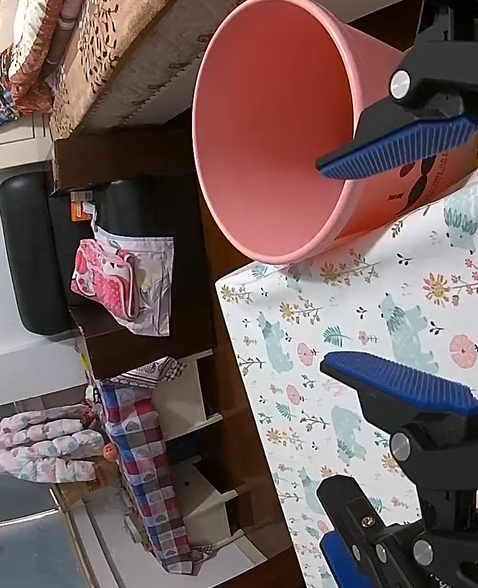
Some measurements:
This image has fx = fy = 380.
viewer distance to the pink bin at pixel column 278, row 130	39 centimetres
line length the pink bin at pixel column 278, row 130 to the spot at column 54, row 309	164 centimetres
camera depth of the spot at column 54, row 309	172 centimetres
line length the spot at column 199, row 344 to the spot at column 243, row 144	128 centimetres
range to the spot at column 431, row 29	6 centimetres
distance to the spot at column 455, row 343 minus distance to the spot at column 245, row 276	-19 centimetres
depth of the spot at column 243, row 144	38 centimetres
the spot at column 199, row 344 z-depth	159 centimetres
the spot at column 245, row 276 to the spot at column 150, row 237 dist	99 centimetres
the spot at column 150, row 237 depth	133 centimetres
